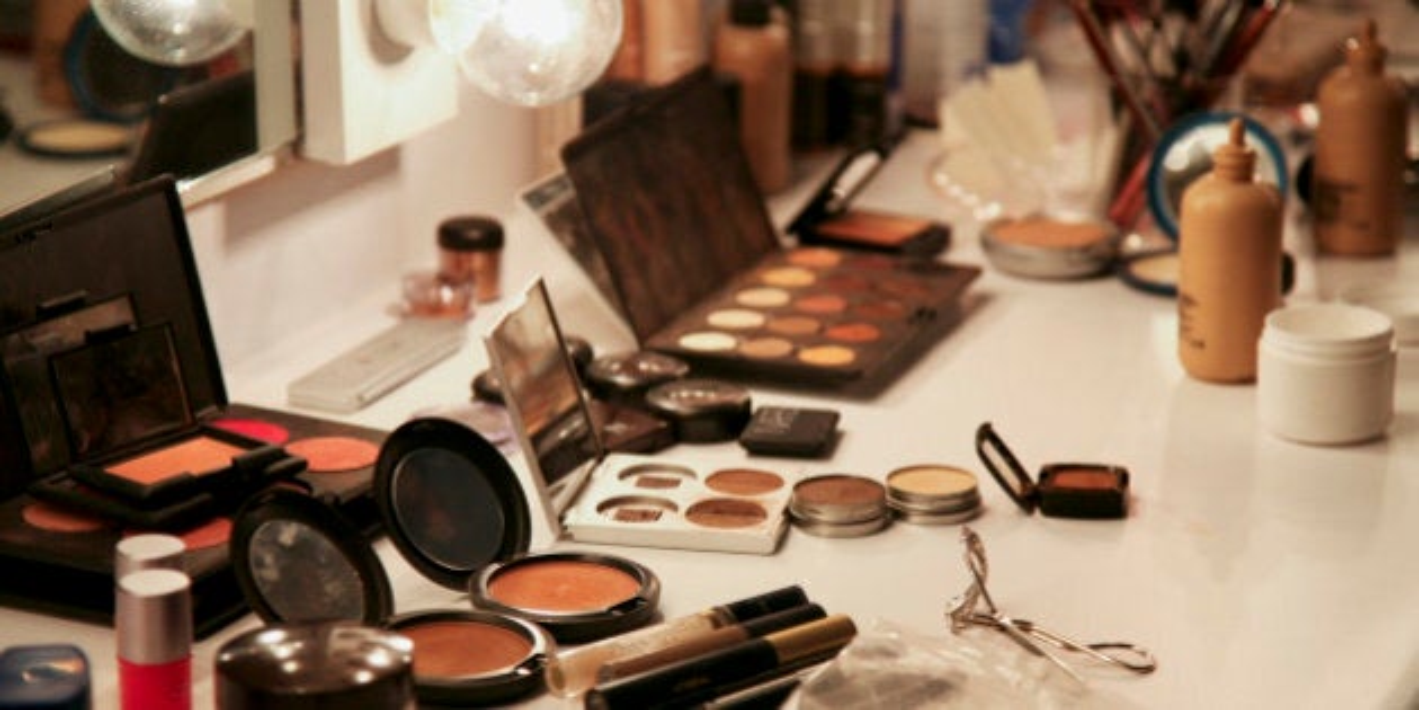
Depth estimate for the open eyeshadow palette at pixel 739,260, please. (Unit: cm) Roughly 219.6 centimetres
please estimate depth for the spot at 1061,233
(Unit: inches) Roughly 90.2 inches
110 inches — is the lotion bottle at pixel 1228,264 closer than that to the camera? Yes
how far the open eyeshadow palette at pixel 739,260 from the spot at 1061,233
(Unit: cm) Roughly 23.2 centimetres
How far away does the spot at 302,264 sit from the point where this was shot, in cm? Roughly 208.2 centimetres
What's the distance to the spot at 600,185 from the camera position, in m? Roughly 2.052 metres
